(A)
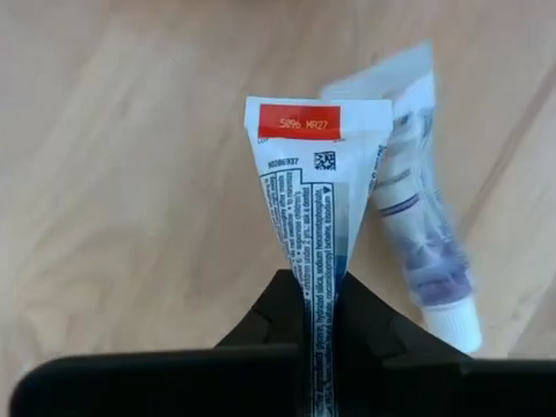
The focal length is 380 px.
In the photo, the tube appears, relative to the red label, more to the right.
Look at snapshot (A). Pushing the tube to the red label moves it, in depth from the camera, closer
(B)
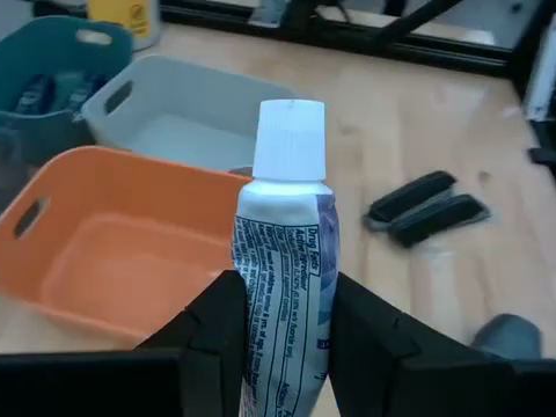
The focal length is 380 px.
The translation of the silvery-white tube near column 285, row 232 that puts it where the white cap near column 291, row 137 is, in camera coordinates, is 0.1 inches right, 0.9 inches up and 0.3 inches forward.
